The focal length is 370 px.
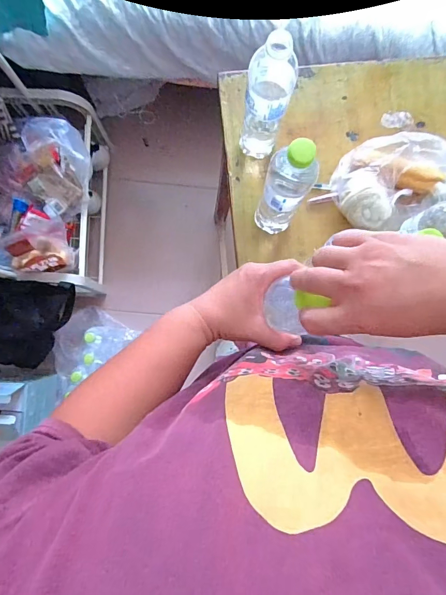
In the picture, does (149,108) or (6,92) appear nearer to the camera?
(6,92)

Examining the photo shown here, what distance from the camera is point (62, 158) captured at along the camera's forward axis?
113.5 cm

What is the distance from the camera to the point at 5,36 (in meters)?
0.972

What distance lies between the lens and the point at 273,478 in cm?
21.2

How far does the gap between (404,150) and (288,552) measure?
56.8cm

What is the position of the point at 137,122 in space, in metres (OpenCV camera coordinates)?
(-0.347, -0.707, 1.502)

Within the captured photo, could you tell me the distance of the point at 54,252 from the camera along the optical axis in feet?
3.461

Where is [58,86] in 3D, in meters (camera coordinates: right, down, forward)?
(-0.510, -0.652, 1.147)

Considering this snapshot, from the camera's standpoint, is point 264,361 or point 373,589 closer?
point 373,589

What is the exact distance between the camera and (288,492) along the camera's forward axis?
8.13 inches

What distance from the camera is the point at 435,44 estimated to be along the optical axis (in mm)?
1019

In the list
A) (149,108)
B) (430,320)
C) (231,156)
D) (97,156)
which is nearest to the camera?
(430,320)

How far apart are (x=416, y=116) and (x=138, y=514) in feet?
2.504

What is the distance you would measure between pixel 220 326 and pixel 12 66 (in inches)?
43.37

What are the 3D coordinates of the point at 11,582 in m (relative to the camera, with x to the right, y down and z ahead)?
(-0.095, 0.128, 0.167)

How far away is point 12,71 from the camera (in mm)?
1041

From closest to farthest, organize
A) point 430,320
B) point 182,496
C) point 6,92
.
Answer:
point 182,496, point 430,320, point 6,92

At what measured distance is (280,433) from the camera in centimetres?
23.9

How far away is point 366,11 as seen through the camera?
996 millimetres

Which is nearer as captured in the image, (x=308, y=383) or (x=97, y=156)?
(x=308, y=383)

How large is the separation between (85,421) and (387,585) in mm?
267

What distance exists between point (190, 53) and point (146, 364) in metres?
1.024

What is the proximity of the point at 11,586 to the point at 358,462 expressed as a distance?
189 millimetres
